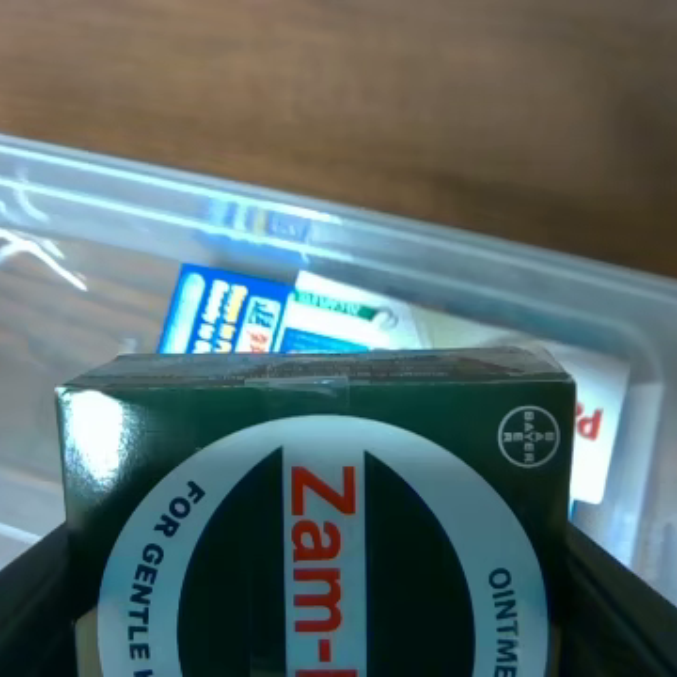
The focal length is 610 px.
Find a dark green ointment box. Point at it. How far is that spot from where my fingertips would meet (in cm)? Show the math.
Where the fingertips would meet: pixel (322, 560), depth ≈ 9.5 cm
Dark green ointment box: pixel (318, 495), depth ≈ 7.3 cm
Ahead = object depth − fingertip depth = 7.3 − 9.5 = -2.2 cm
Right of the fingertips ≈ 0.0 cm
Down from the fingertips ≈ -1.6 cm
Total distance = √(ahead² + right² + down²) = √((-2.2)² + 0.0² + (-1.6)²) = 2.7 cm
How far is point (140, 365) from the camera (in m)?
0.089
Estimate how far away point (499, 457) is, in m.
0.073
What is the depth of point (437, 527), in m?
0.073
